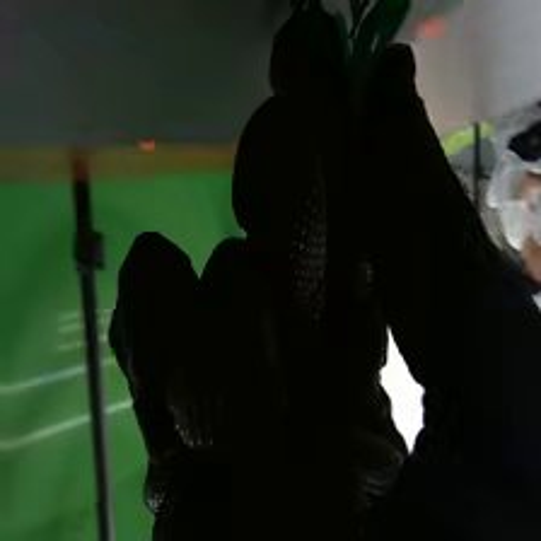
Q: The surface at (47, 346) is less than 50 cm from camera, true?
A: no
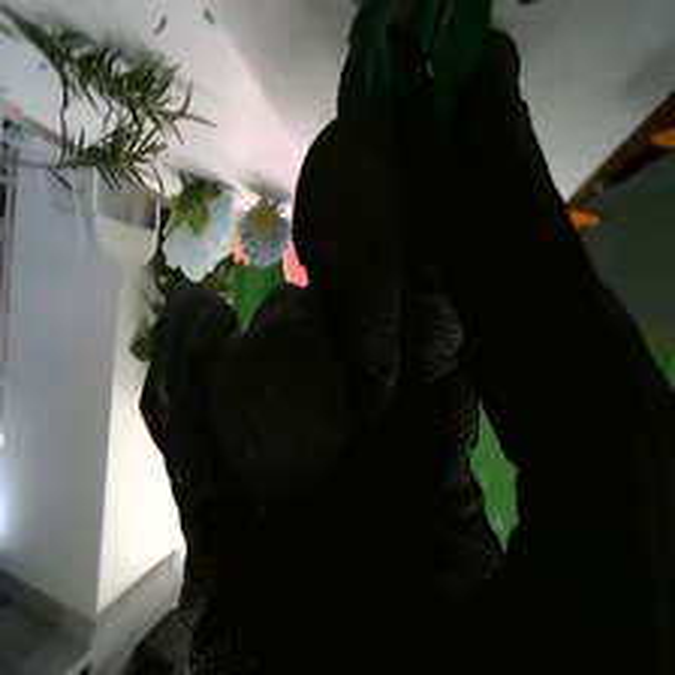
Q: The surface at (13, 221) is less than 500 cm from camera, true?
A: yes
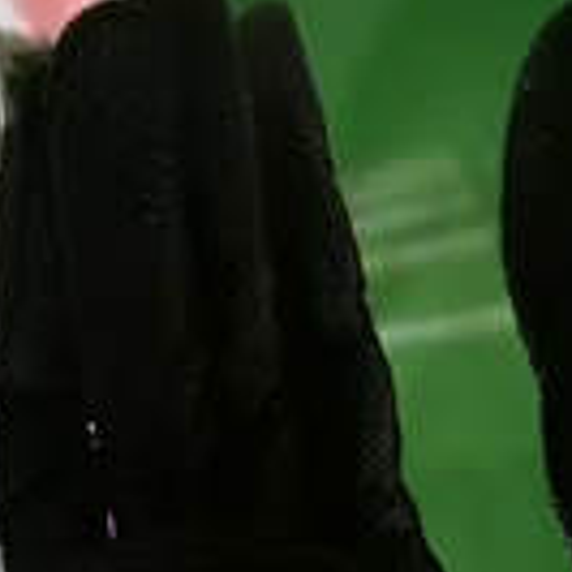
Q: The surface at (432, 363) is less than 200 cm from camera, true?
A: yes
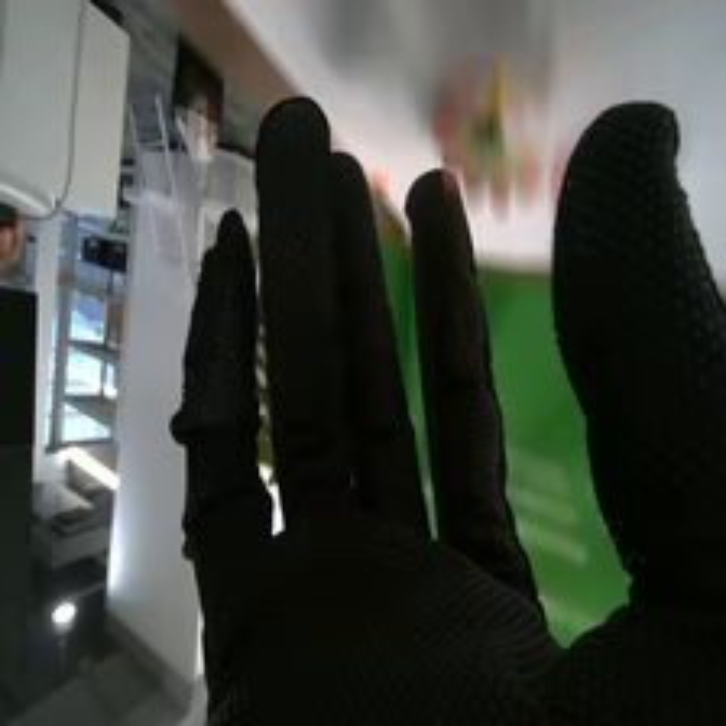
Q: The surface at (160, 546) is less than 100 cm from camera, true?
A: no
